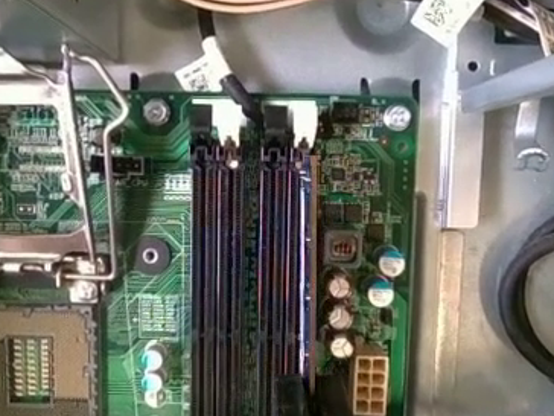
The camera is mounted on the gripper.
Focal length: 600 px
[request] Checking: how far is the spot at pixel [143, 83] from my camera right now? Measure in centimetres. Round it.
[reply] 19
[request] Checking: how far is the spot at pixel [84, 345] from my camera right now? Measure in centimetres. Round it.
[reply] 18
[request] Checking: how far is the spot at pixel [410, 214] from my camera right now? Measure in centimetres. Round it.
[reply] 19
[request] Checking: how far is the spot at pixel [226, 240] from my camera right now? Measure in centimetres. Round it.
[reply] 18
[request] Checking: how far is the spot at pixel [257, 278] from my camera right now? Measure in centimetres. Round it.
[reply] 18
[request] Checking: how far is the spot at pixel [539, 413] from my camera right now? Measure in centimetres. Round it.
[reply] 20
